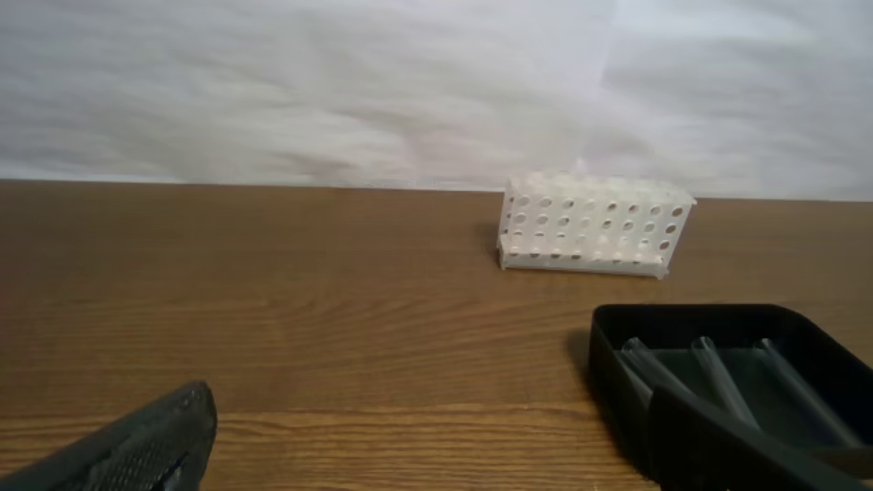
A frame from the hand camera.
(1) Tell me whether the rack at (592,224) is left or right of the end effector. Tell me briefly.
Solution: Confirmed: right.
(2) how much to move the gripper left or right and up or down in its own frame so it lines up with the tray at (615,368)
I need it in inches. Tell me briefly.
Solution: Move 4.7 inches to the right and 5.4 inches down.
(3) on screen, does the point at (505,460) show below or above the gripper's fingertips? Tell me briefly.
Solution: In the 2D image, the point at (505,460) is below the gripper's fingertips.
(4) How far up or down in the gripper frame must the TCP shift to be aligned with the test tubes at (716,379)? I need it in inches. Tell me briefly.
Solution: It's 6.8 inches down.
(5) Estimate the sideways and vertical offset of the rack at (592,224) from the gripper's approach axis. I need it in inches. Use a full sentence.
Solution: The gripper should go 5.9 inches to the right and 4.4 inches down.
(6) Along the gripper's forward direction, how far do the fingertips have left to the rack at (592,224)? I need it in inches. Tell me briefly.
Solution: Roughly 14.3 inches ahead of the tips.
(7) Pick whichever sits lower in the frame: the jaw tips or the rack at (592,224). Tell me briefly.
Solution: In the frame, the jaw tips appear lower than the rack at (592,224).
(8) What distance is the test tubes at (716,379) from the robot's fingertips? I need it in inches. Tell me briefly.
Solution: 13.5 inches from the fingertips.
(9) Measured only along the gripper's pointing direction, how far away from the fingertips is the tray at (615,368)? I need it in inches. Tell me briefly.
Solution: Around 6.8 inches to go.
